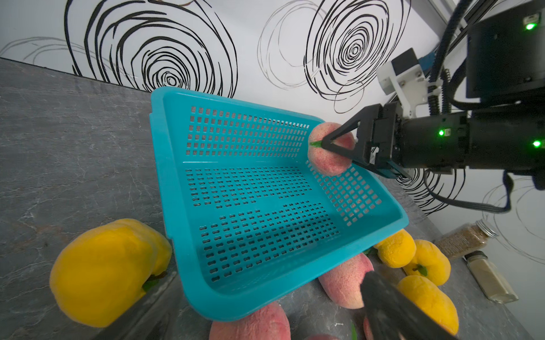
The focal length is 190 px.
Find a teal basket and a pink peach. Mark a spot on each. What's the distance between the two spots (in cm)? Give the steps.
Teal basket: pixel (265, 223), depth ~ 30.8 cm
Pink peach: pixel (341, 281), depth ~ 24.0 cm
Difference across the image ~ 11.0 cm
Depth difference = 30.8 - 24.0 = 6.8 cm
Total distance = sqrt(difference across the image**2 + depth difference**2) = sqrt(11.0**2 + 6.8**2) = 12.9 cm
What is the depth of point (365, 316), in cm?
27.7
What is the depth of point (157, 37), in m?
0.380
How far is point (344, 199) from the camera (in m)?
0.390
